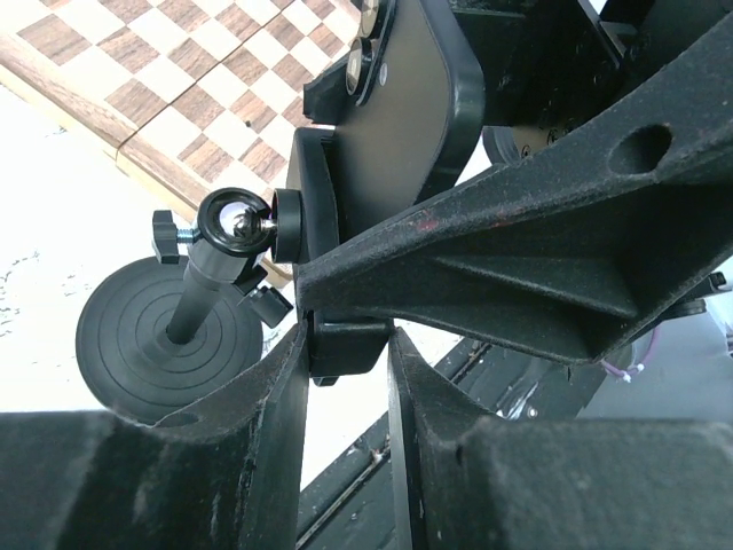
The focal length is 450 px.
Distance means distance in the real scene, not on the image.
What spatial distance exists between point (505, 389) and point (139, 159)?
370mm

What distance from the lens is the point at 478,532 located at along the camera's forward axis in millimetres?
29

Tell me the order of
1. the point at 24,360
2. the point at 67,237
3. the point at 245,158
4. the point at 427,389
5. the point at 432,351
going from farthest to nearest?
the point at 432,351 → the point at 245,158 → the point at 67,237 → the point at 24,360 → the point at 427,389

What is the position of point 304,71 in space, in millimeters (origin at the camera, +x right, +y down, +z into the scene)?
(-57, -182, 389)

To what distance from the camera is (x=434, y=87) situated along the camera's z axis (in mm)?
89

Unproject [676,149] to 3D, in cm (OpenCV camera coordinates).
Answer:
(4.7, -2.0, 6.9)

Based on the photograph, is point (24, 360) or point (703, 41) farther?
point (24, 360)

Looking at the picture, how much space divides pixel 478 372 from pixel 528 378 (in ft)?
0.222

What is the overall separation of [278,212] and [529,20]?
9.8cm

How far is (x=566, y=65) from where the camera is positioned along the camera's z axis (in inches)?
5.32

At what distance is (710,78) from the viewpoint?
0.068 meters

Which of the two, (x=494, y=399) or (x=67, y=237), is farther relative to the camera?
(x=494, y=399)

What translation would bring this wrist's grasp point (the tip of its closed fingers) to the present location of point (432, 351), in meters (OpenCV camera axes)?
(0.063, 0.045, 0.256)

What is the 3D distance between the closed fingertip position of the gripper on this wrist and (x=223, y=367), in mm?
173

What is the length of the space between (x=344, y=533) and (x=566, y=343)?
0.075m

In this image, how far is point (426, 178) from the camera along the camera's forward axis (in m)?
0.092

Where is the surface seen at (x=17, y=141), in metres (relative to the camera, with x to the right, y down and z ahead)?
(-0.225, -0.089, 0.283)

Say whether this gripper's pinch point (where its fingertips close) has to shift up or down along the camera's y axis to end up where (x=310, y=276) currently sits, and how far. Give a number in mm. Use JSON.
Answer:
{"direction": "up", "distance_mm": 20}

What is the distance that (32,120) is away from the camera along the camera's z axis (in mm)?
291

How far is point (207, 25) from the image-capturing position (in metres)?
0.351

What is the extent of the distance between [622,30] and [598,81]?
0.047 ft

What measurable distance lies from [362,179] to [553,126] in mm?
66

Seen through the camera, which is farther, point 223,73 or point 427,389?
point 223,73

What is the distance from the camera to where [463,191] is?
0.091m

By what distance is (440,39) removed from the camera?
3.46 inches

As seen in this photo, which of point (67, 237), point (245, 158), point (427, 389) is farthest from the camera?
point (245, 158)

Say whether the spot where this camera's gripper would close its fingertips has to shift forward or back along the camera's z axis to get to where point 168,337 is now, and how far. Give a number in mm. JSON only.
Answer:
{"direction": "forward", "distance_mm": 127}
